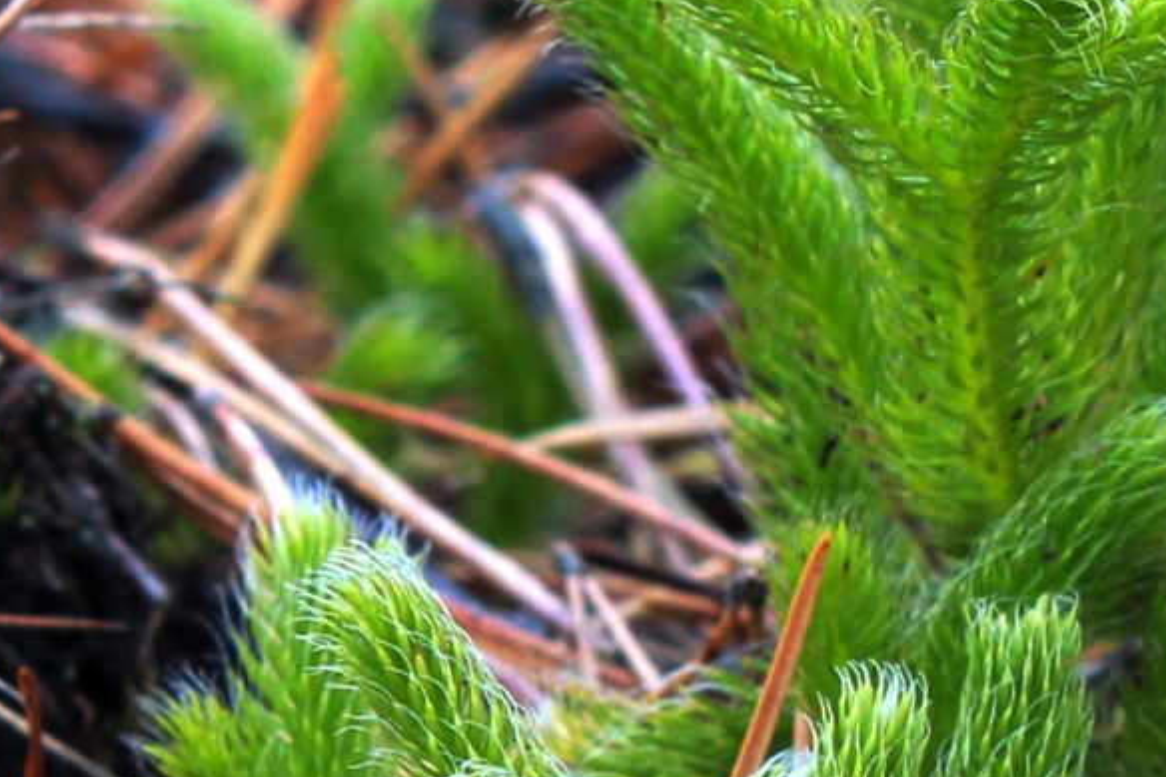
I'd like the distance from the camera to the brown pine needle at [328, 432]. I need it in centimetres. I'd estimate 25.2 centimeters.
